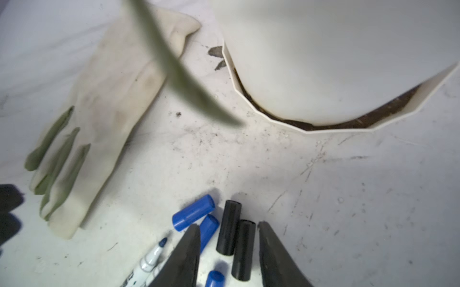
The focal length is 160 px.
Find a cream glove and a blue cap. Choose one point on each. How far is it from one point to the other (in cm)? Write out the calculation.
Cream glove: pixel (74, 157), depth ≈ 16.7 cm
Blue cap: pixel (203, 205), depth ≈ 12.7 cm
Gap across the image ≈ 14.4 cm
Depth gap = 16.7 - 12.7 = 4.0 cm
Total distance = √(gap across the image² + depth gap²) = √(14.4² + 4.0²) = 14.9 cm
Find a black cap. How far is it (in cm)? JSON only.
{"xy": [232, 210], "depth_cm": 12.2}
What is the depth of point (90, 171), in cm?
15.8
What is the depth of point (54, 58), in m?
0.246
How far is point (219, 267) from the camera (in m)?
0.124
